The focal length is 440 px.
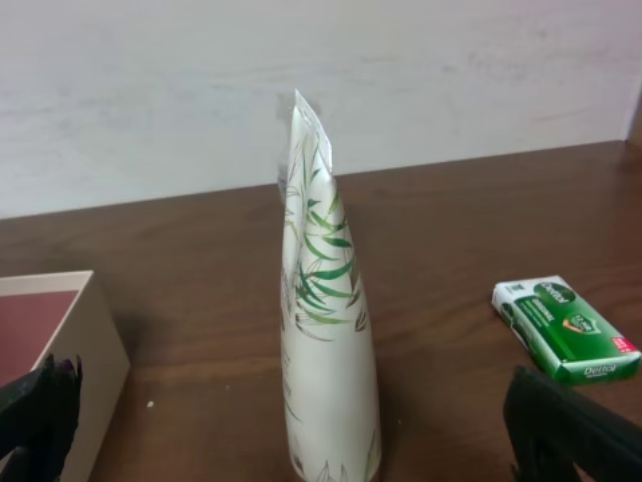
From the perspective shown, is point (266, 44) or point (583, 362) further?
point (266, 44)

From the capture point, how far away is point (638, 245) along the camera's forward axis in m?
0.428

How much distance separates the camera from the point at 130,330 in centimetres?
36.5

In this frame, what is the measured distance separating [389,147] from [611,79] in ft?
1.000

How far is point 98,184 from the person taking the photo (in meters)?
0.563

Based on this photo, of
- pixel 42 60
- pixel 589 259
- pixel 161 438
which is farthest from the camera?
pixel 42 60

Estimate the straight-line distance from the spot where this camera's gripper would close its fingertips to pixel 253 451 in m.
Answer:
0.198

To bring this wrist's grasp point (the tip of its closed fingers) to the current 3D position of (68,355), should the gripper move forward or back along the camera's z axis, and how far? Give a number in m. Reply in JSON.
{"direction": "forward", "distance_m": 0.140}

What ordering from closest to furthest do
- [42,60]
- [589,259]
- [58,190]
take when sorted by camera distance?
1. [589,259]
2. [42,60]
3. [58,190]

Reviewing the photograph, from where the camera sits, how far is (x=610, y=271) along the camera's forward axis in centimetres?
39.8

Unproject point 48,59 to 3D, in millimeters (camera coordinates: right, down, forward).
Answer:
(-317, -211, 478)

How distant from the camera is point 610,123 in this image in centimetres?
63.2

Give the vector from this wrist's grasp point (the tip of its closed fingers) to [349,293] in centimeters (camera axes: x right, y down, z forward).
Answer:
(1.8, -1.4, 7.5)

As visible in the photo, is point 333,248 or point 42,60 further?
point 42,60

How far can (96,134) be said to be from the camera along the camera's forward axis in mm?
529

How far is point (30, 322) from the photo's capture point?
0.942 feet

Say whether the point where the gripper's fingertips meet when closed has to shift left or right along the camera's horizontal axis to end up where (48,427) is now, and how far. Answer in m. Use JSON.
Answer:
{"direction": "left", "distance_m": 0.047}

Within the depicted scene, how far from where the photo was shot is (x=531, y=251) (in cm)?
43.2

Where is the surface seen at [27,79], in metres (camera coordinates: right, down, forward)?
(-0.348, -0.191, 0.485)

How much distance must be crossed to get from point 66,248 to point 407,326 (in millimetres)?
400

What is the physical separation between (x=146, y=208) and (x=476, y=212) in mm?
415

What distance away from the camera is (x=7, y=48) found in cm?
46.6

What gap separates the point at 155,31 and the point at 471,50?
1.250 feet

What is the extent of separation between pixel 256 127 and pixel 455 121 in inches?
10.49

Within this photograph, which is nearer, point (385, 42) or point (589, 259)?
point (589, 259)

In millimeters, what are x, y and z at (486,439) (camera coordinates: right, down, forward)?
(98, 119, 265)

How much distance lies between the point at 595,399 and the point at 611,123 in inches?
19.43
